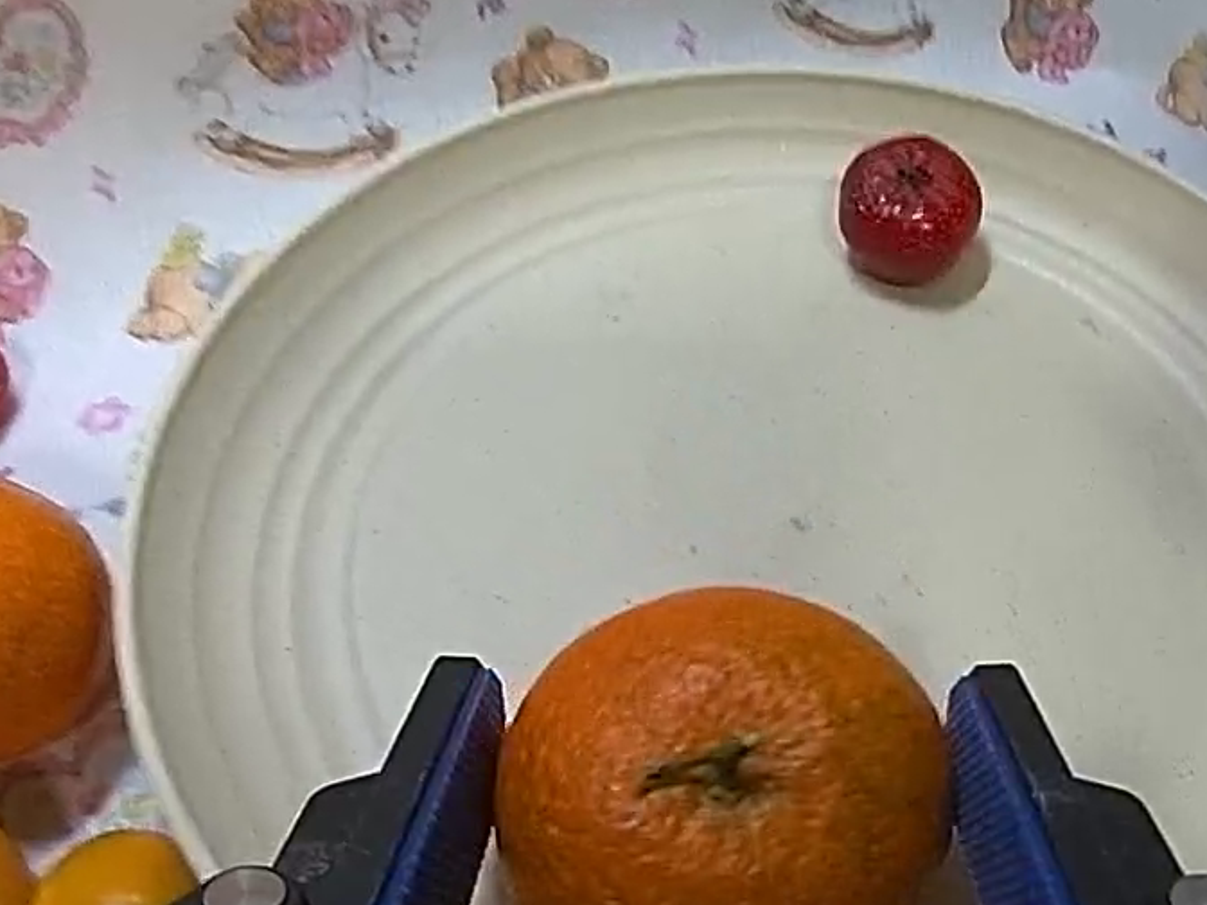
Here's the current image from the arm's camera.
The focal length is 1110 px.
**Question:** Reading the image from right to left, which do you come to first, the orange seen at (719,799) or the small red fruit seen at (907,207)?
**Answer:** The small red fruit

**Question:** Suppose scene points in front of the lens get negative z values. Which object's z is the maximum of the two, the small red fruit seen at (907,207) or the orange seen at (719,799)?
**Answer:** The orange

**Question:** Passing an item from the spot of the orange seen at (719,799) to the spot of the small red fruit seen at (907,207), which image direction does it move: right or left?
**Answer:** Right

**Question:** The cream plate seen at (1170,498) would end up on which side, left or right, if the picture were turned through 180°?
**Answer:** Left

